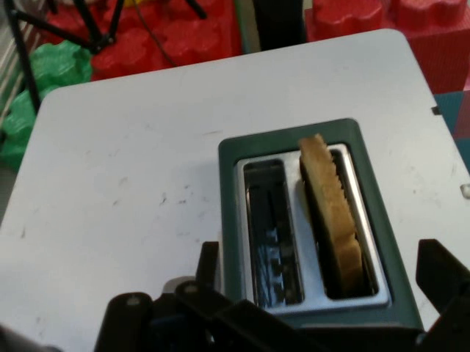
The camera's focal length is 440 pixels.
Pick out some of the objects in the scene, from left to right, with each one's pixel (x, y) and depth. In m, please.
green plastic block: [17, 126]; 0.861 m
green plastic block: [65, 63]; 0.947 m
black tripod: [98, 40]; 0.923 m
red plastic block: [187, 39]; 0.917 m
green toaster: [274, 257]; 0.426 m
bread slice: [319, 164]; 0.300 m
red plastic block: [437, 32]; 0.831 m

